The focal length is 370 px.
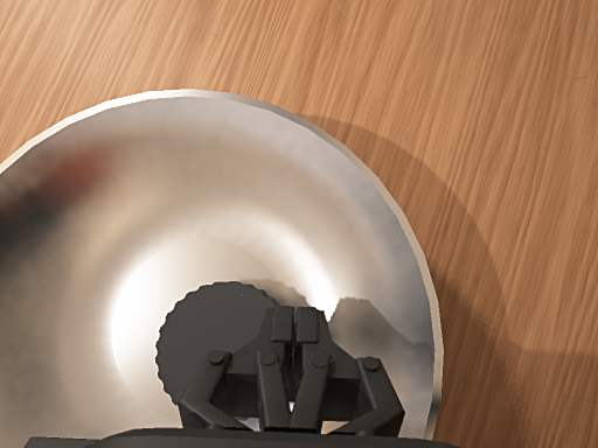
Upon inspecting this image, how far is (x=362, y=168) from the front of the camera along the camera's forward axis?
0.450 feet

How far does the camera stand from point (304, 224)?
163mm

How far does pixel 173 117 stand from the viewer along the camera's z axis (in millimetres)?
151

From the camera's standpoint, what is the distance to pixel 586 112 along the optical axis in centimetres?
18.0

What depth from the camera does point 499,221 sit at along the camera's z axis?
0.569ft

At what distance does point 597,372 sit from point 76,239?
23.8 centimetres

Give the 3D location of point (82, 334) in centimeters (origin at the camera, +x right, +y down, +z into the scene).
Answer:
(-9.8, 5.0, 16.6)

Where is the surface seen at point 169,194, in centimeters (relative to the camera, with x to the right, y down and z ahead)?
(-6.0, -1.4, 17.0)

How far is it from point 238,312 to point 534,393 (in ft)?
0.440

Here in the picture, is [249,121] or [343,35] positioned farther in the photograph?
[343,35]

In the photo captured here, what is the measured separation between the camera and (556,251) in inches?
6.71

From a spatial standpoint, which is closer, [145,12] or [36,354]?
[36,354]

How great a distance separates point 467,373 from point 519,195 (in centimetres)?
8.7

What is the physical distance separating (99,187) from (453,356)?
174 mm

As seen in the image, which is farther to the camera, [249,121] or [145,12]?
[145,12]

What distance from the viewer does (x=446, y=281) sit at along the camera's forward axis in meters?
0.170

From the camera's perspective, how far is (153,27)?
0.194 metres
